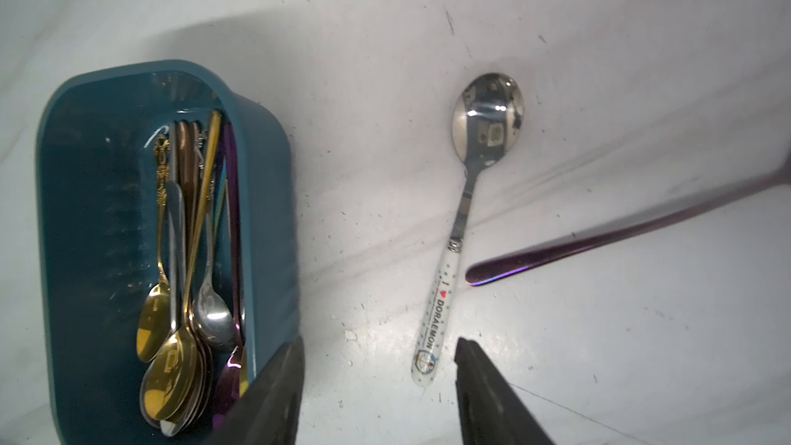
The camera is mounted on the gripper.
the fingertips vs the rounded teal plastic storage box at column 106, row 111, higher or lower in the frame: lower
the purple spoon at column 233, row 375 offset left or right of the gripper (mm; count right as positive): -103
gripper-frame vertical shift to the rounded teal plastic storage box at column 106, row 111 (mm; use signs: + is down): -36
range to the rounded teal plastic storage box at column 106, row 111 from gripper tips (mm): 237
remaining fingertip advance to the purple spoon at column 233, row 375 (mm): 73
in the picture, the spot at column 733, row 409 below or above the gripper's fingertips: below
